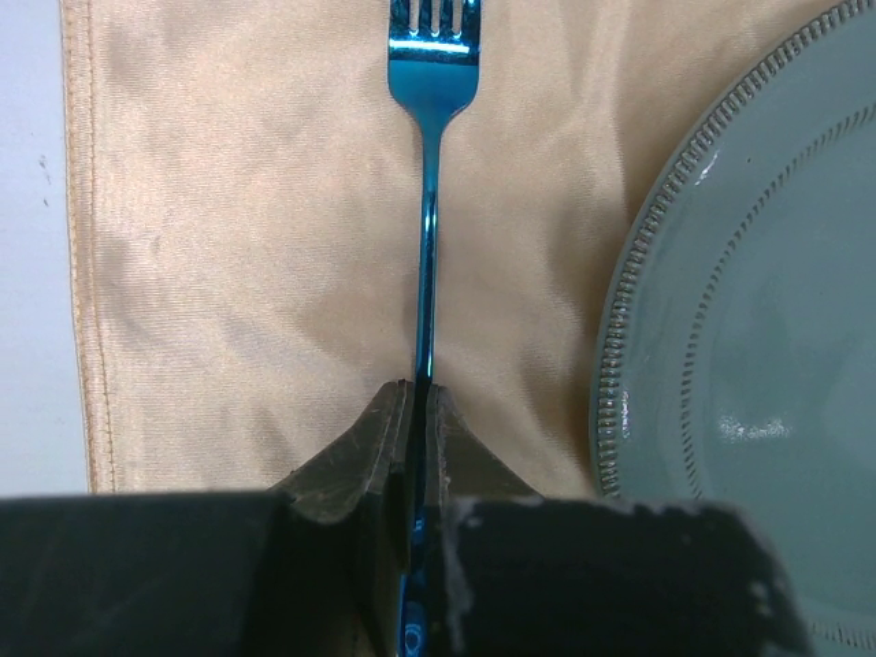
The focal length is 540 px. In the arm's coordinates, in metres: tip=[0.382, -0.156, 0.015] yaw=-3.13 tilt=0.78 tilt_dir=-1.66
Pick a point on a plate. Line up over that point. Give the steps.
Plate: at (767, 274)
Spot straight below the gripper: (427, 390)
Offset right in the image ~ 0.093 m
Offset up in the image ~ 0.033 m
Image right, in the arm's axes = (cos(yaw), sin(yaw)) = (cos(-3.13), sin(-3.13)) = (-1.000, -0.012)
Image up, in the arm's axes = (-sin(yaw), cos(yaw)) = (0.012, -1.000)
Move = offset right * image right + offset up * image up = 0.093 * (-1.000, -0.012) + 0.033 * (0.012, -1.000) = (-0.093, -0.034) m
New position = tip + move = (0.382, -0.156) + (-0.093, -0.034) = (0.289, -0.190) m
Length of the move = sqrt((-0.093)**2 + (-0.034)**2) = 0.099 m
Lined up already (within 0.02 m)? 0.099 >= 0.02, so no
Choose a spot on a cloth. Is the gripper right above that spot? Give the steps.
Cloth: at (233, 248)
Spot straight below the gripper: (427, 390)
Offset right in the image ~ -0.052 m
Offset up in the image ~ 0.040 m
Image right, in the arm's axes = (cos(yaw), sin(yaw)) = (cos(-3.13), sin(-3.13)) = (-1.000, -0.012)
Image up, in the arm's axes = (-sin(yaw), cos(yaw)) = (0.012, -1.000)
Move = offset right * image right + offset up * image up = -0.052 * (-1.000, -0.012) + 0.040 * (0.012, -1.000) = (0.052, -0.039) m
New position = tip + move = (0.382, -0.156) + (0.052, -0.039) = (0.434, -0.195) m
Length of the move = sqrt(0.052**2 + (-0.039)**2) = 0.065 m
Lined up (within 0.02 m)? 0.065 >= 0.02, so no
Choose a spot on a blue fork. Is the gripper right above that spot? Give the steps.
Blue fork: at (429, 205)
Spot straight below the gripper: (427, 390)
Offset right in the image ~ 0.001 m
Offset up in the image ~ 0.051 m
Image right, in the arm's axes = (cos(yaw), sin(yaw)) = (cos(-3.13), sin(-3.13)) = (-1.000, -0.012)
Image up, in the arm's axes = (-sin(yaw), cos(yaw)) = (0.012, -1.000)
Move = offset right * image right + offset up * image up = 0.001 * (-1.000, -0.012) + 0.051 * (0.012, -1.000) = (0.000, -0.051) m
New position = tip + move = (0.382, -0.156) + (0.000, -0.051) = (0.382, -0.207) m
Length of the move = sqrt(0.000**2 + (-0.051)**2) = 0.051 m
Lined up (within 0.02 m)? 0.051 >= 0.02, so no
